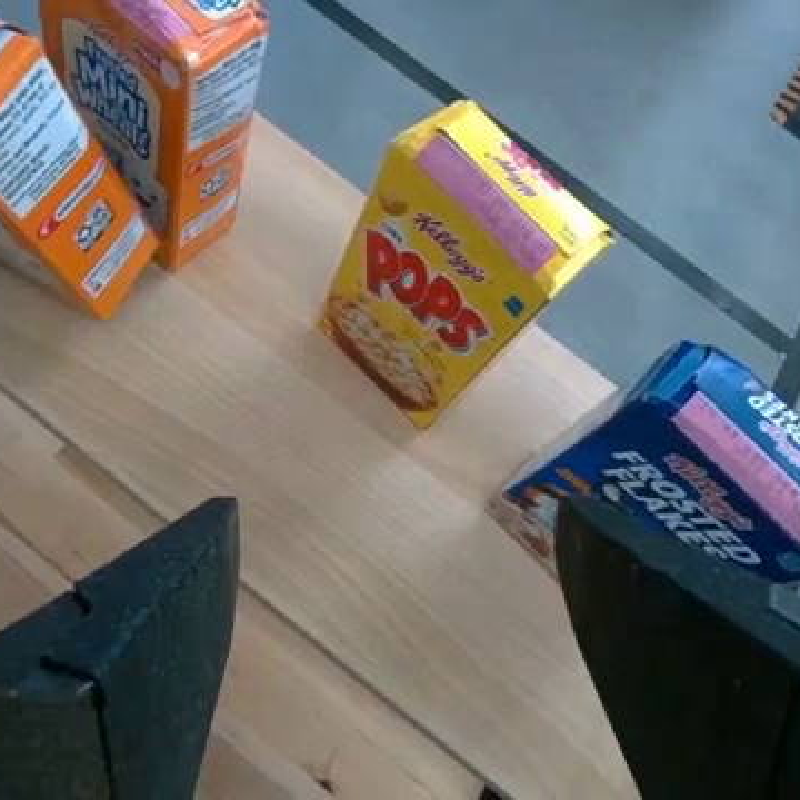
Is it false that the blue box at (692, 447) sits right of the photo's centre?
No.
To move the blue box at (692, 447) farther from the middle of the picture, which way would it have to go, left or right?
Right.
